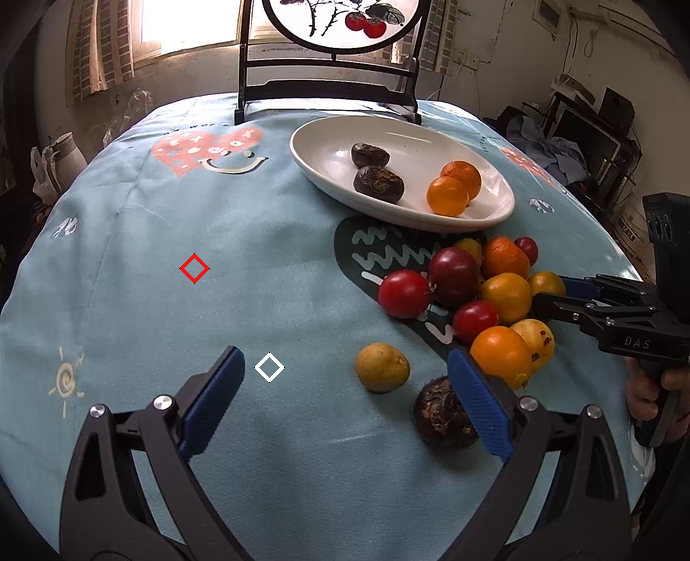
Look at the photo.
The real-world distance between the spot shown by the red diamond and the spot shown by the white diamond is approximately 9 centimeters.
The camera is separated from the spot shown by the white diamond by 13 centimeters.
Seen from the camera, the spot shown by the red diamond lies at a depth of 16 centimeters.
